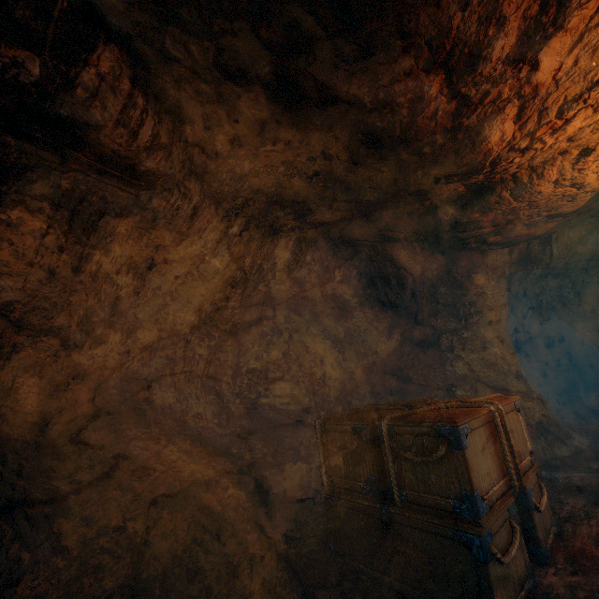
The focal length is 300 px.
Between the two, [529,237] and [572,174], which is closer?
[572,174]

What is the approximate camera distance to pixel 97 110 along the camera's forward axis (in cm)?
253

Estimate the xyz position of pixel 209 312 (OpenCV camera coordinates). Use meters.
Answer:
(-1.60, 0.22, 5.31)

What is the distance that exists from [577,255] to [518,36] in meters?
8.07

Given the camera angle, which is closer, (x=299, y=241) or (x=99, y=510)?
(x=99, y=510)

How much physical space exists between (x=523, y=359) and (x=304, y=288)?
1517cm

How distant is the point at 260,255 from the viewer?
5.54 m

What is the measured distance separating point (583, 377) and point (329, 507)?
60.2ft

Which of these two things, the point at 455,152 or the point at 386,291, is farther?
the point at 386,291

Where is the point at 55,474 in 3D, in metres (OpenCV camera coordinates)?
(-2.57, 1.85, 3.16)

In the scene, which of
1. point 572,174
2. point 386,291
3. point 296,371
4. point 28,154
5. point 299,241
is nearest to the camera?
point 28,154

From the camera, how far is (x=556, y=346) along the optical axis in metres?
16.0

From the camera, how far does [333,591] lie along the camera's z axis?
129 inches

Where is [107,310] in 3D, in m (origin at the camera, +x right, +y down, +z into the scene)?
(-2.65, 0.15, 4.13)

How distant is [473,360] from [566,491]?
310cm

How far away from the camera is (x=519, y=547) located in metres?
3.11

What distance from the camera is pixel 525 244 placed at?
295 inches

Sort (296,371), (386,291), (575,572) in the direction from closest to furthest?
(575,572) → (296,371) → (386,291)

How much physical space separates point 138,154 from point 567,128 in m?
4.43

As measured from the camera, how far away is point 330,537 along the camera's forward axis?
13.0ft

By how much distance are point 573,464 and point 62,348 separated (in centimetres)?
936

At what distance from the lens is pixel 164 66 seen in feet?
8.98

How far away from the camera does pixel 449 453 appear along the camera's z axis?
3.00m
